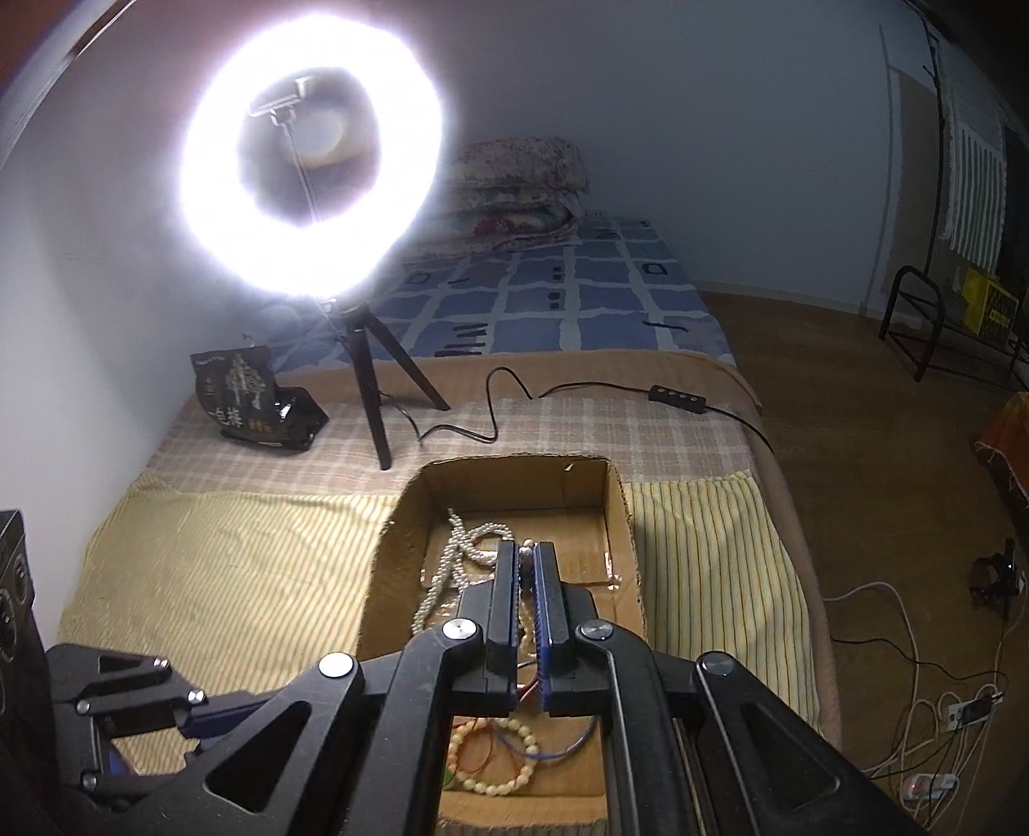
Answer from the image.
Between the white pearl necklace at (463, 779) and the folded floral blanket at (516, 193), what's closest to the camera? the white pearl necklace
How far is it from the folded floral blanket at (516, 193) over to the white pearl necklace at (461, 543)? 94.6 centimetres
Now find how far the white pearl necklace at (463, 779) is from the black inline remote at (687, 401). 43.4 centimetres
